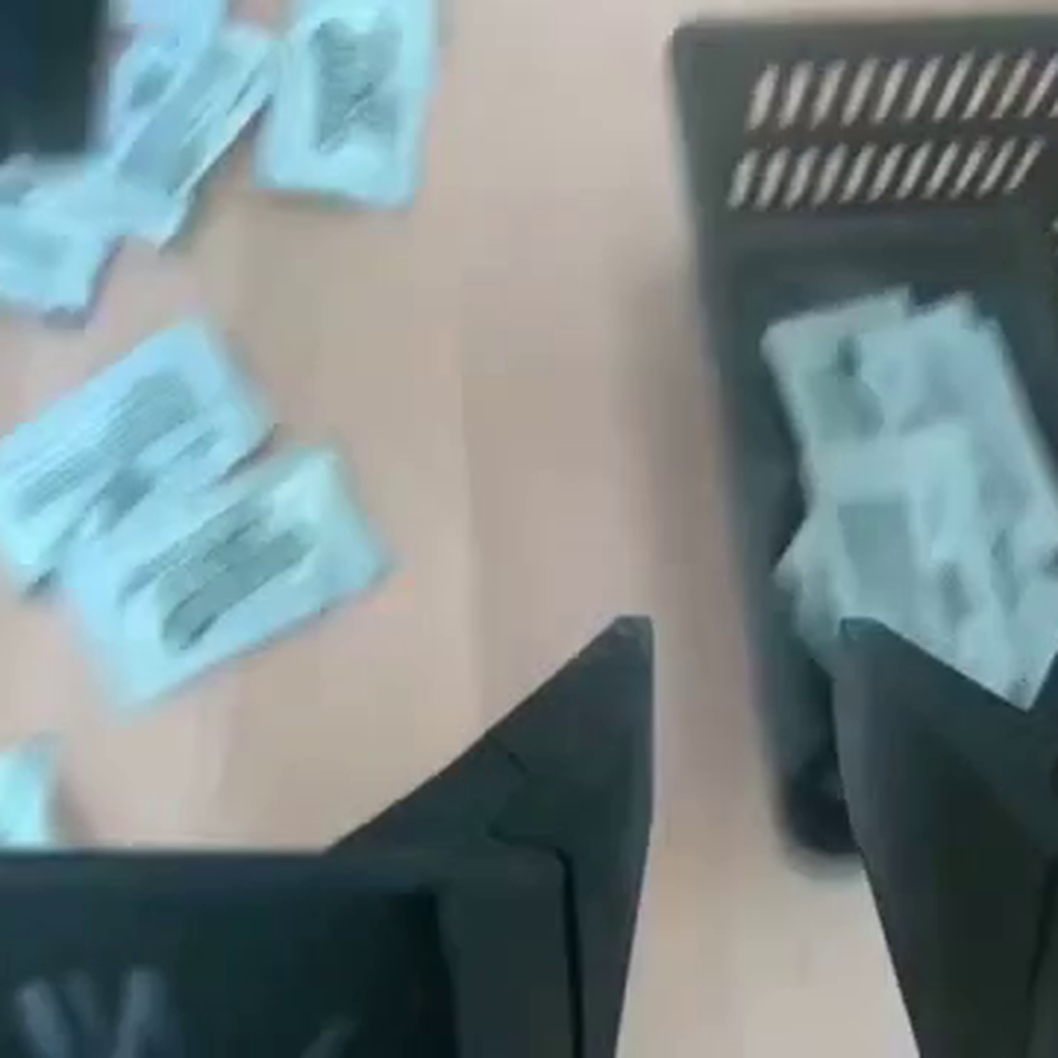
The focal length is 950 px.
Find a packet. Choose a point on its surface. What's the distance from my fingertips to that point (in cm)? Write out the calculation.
Where the fingertips would meet: at (739, 696), depth ≈ 10.9 cm
Packet: at (163, 424), depth ≈ 20.7 cm
Forward = object depth − fingertip depth = 20.7 − 10.9 = 9.8 cm
Right of the fingertips ≈ -11.7 cm
Down from the fingertips ≈ -4.3 cm
Straight-line distance = √(forward² + right² + down²) = √(9.8² + (-11.7)² + (-4.3)²) = 15.9 cm
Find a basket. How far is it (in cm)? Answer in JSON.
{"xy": [991, 160], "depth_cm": 22.4}
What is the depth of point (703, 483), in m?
0.22
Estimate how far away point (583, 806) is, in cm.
6.5
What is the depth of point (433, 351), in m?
0.22
